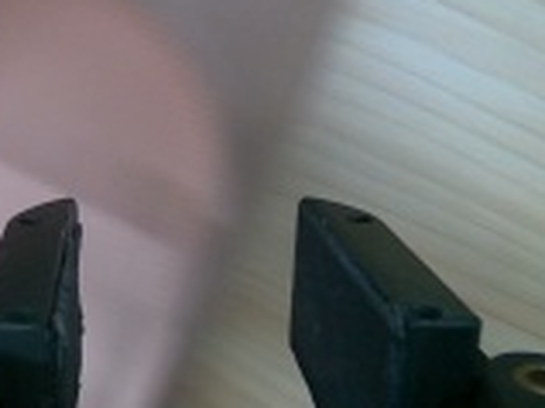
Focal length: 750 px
For this image, determine the depth of point (x=461, y=368).
(A) 17 cm (B) 8 cm
(B) 8 cm
Range to point (x=533, y=238)?
(A) 10 cm (B) 20 cm
(B) 20 cm
Find the distance between the blurred slipper at pixel (x=87, y=36) and the camera.
(A) 5 cm (B) 9 cm (C) 18 cm (D) 35 cm
(C) 18 cm
Estimate depth: point (x=193, y=108).
(A) 38 cm (B) 18 cm
(B) 18 cm
How far away from the viewer does point (x=111, y=396) sit?
(A) 17 cm (B) 10 cm
(A) 17 cm
what depth is point (x=169, y=286) at
(A) 10 cm (B) 18 cm
(B) 18 cm
What's the distance from my viewpoint to point (x=221, y=272)?
(A) 37 cm (B) 18 cm
(B) 18 cm
Estimate the camera's range to point (x=159, y=368).
(A) 37 cm (B) 18 cm
(B) 18 cm
